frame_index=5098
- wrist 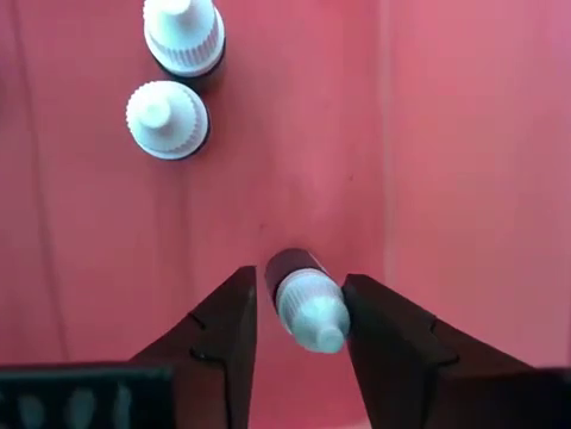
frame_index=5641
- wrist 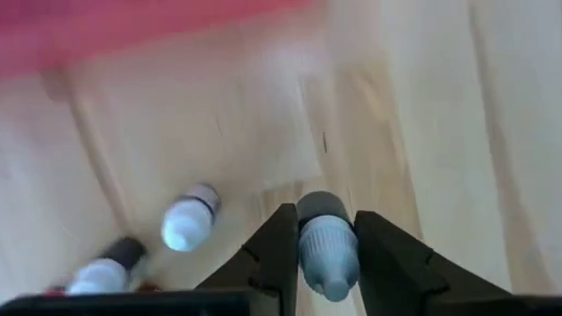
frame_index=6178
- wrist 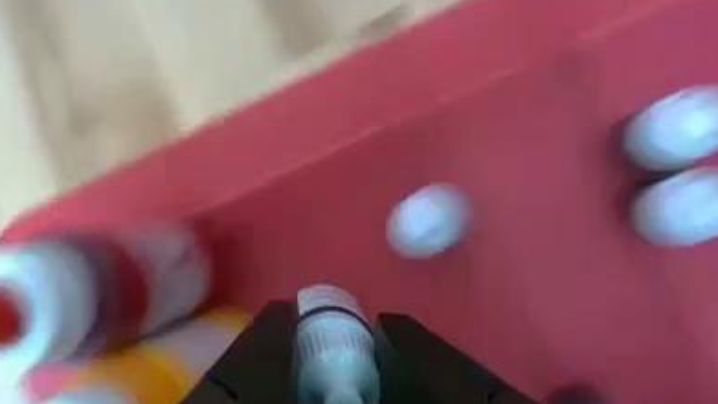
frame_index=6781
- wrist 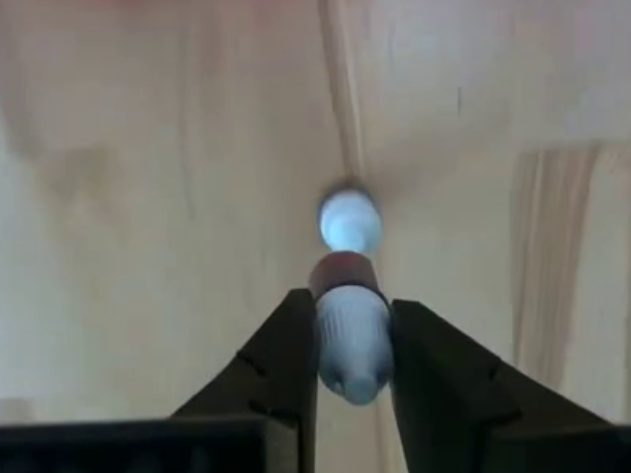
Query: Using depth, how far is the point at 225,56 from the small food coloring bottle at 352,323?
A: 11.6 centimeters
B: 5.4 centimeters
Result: A
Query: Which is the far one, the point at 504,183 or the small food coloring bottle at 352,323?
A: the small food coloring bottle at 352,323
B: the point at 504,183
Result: B
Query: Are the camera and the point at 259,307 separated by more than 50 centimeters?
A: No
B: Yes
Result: A
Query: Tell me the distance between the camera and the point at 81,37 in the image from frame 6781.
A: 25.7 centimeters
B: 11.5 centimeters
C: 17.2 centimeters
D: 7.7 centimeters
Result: C
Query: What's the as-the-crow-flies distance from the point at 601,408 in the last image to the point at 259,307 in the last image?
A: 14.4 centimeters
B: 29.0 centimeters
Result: A
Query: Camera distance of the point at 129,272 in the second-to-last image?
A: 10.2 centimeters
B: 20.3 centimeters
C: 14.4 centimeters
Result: C
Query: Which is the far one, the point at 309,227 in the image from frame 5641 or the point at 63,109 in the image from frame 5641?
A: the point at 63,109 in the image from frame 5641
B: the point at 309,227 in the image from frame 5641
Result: A
